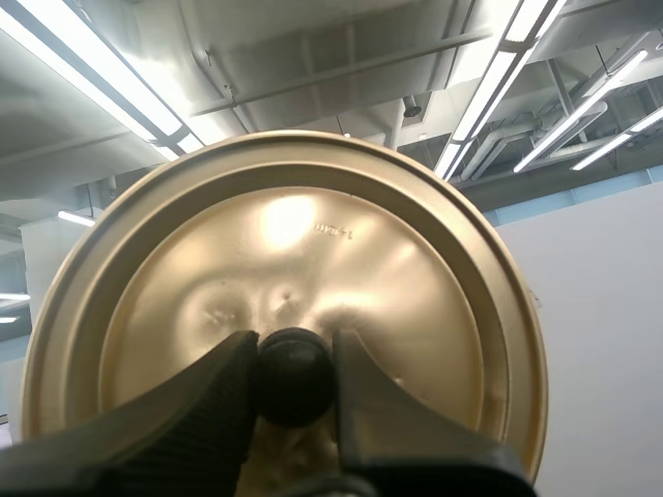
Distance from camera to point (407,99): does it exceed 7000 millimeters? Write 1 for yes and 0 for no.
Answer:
0
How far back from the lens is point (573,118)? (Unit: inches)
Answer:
148.7 inches
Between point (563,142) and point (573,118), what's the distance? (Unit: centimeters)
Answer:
103.2 centimeters
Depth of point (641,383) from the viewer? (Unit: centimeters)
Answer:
50.9 centimeters
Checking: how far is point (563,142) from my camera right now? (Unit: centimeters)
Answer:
471.7 centimeters
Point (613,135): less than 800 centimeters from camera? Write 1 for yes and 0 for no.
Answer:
1
